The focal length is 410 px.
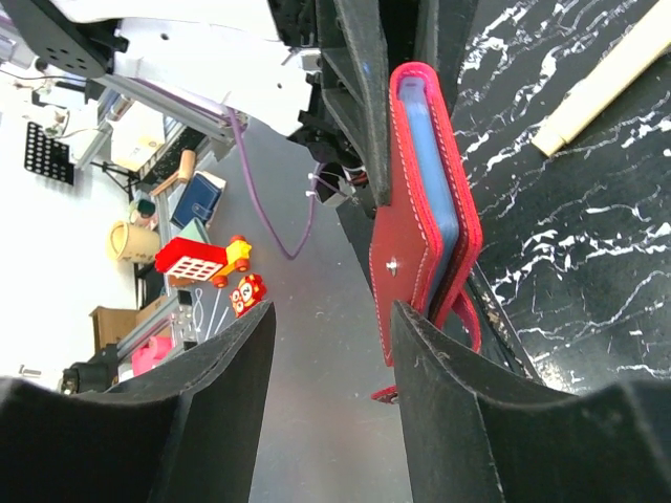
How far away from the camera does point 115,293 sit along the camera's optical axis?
2433 millimetres

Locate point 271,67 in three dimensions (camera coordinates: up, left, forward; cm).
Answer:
(20.3, 7.0, 44.2)

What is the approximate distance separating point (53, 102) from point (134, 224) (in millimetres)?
1249

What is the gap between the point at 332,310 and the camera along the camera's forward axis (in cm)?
57.3

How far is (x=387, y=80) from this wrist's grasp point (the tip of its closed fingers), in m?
0.087

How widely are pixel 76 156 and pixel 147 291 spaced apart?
1426mm

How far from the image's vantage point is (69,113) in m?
1.221

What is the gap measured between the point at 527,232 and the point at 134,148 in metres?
0.894

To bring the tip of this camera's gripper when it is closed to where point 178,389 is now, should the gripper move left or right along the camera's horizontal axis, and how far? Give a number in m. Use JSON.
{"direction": "left", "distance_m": 0.026}

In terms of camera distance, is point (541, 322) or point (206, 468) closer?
point (206, 468)

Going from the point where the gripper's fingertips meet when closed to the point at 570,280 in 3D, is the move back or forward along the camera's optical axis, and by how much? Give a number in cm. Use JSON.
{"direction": "forward", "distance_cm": 24.3}

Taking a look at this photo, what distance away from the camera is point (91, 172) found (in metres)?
2.700

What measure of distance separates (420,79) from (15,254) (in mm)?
2587

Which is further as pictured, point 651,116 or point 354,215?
point 354,215

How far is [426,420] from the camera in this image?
91 millimetres

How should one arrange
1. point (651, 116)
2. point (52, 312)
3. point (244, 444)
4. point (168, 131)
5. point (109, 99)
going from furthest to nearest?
point (52, 312)
point (109, 99)
point (168, 131)
point (651, 116)
point (244, 444)

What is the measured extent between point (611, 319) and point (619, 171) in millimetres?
140

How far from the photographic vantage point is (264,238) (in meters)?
0.704

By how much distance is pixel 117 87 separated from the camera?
695mm

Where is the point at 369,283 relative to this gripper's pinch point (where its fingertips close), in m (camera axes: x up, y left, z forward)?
(-0.017, -0.046, 0.393)

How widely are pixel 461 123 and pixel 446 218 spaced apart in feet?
1.438

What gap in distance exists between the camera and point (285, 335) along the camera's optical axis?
62.4 cm

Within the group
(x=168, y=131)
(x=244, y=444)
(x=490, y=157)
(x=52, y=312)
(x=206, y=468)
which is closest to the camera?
(x=206, y=468)

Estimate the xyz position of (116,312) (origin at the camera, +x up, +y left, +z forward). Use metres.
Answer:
(-0.313, 1.201, 2.238)

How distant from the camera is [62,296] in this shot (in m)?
2.190

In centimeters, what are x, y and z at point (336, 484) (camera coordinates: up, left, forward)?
(-28.7, 0.0, 51.1)

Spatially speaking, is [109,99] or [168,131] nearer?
[168,131]
